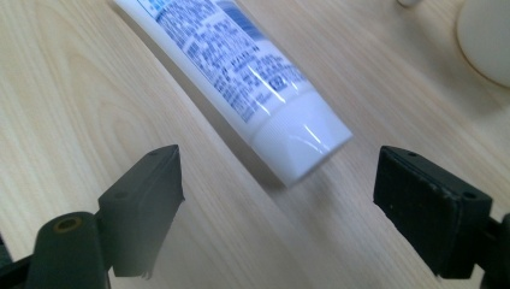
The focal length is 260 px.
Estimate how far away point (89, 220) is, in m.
0.062
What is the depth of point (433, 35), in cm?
16.0
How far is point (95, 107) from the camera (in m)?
0.142
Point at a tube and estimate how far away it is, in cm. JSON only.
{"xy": [254, 86], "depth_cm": 10.6}
